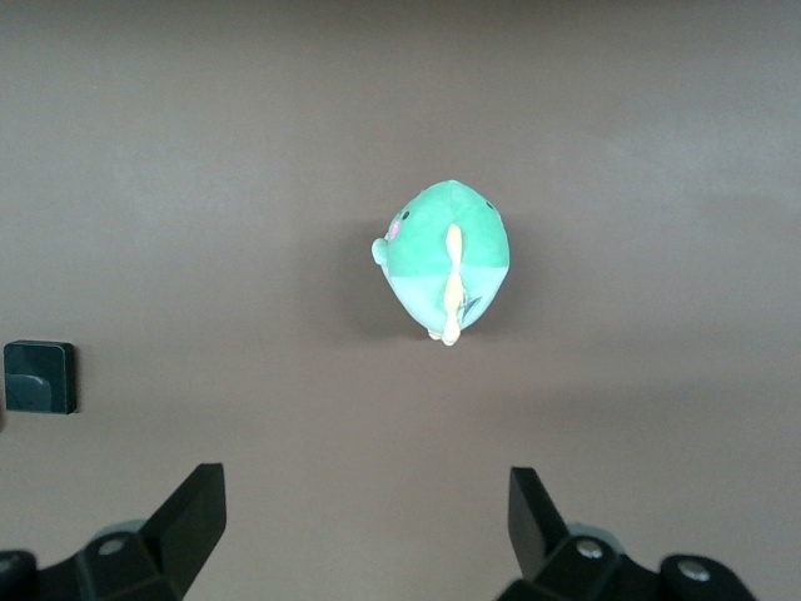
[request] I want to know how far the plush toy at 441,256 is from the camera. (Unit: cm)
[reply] Looks like 37.2 centimeters.
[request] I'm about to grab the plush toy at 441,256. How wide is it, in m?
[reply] Approximately 0.109 meters.
